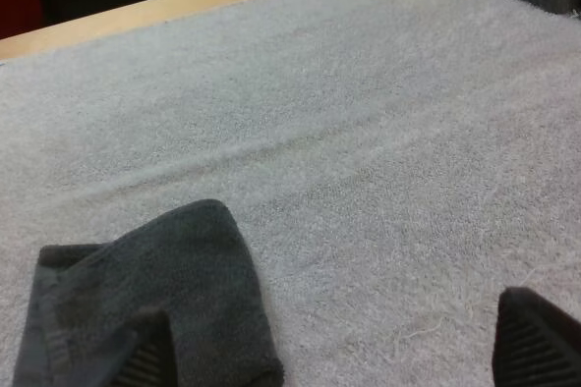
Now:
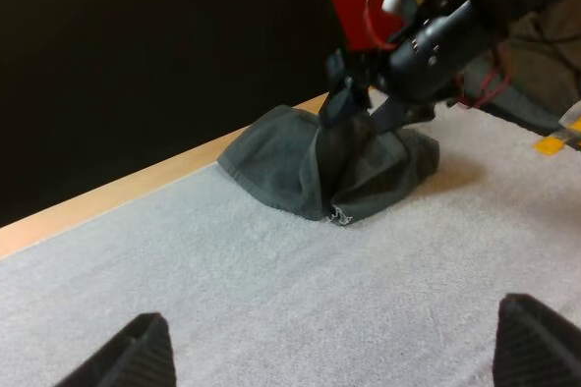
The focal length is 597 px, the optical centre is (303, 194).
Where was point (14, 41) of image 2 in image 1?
out of view
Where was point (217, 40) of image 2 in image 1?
out of view
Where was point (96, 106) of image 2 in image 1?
out of view
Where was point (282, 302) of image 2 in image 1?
[499, 91]
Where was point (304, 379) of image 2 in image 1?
[511, 171]
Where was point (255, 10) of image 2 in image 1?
out of view
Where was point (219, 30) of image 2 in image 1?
out of view
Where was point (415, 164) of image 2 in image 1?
out of view
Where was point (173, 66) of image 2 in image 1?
out of view
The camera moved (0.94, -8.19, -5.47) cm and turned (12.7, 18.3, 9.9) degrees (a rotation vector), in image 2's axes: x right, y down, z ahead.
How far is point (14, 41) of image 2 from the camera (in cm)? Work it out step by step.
Match in image 1: out of view, so can't triangulate
Estimated depth: about 73.8 cm
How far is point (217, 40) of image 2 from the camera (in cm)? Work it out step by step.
Match in image 1: out of view, so can't triangulate
Estimated depth: about 90.6 cm
